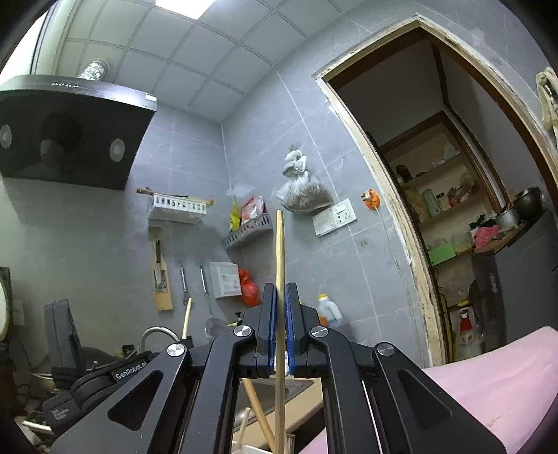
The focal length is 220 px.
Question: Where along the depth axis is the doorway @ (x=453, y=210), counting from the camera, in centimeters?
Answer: 137.1 centimeters.

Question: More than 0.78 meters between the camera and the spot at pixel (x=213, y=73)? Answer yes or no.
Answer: Yes.

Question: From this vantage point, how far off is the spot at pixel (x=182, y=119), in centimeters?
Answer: 116.9 centimeters.

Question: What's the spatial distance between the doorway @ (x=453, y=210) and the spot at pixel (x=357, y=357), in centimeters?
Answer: 199.9 centimeters.

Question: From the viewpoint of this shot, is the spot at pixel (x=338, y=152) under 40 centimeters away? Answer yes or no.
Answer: No.

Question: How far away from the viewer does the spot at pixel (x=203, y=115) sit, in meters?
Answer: 1.312 meters.

